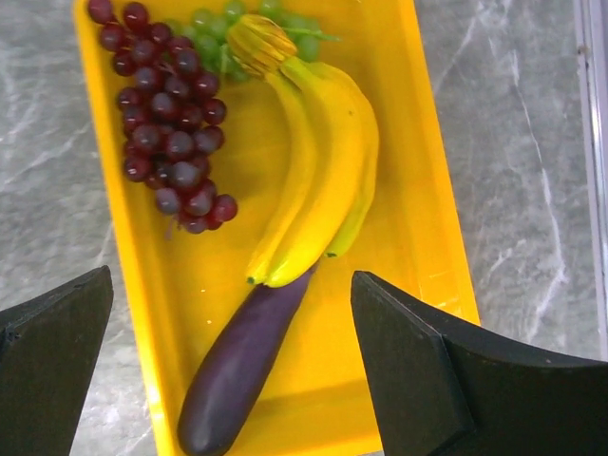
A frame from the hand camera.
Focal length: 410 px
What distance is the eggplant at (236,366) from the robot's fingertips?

That's about 177 millimetres.

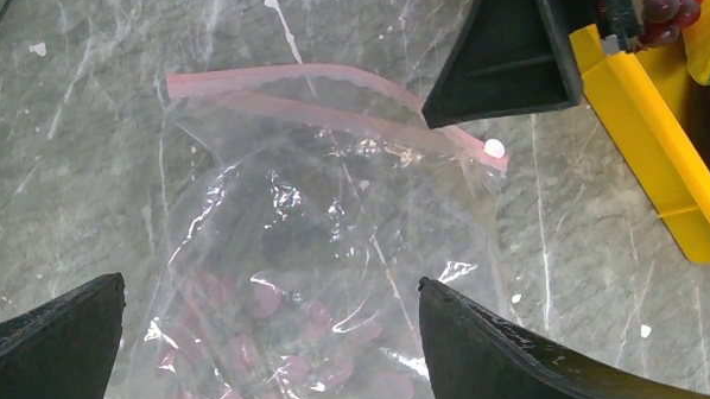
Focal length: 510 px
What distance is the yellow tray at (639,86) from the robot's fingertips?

That's about 341 millimetres.

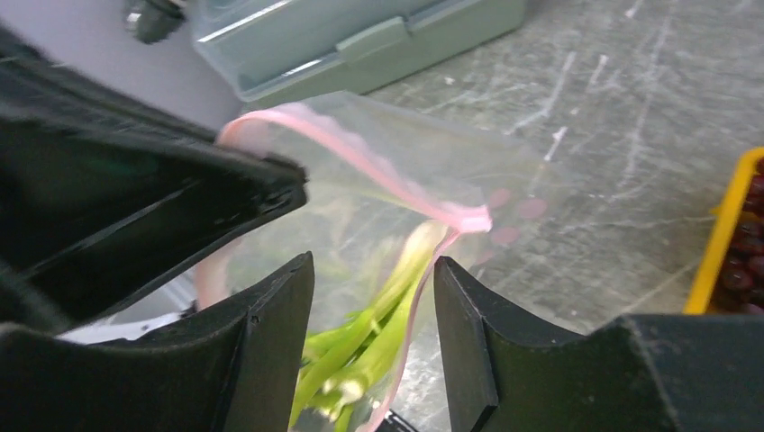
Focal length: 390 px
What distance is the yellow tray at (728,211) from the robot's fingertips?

That's about 413 millimetres.

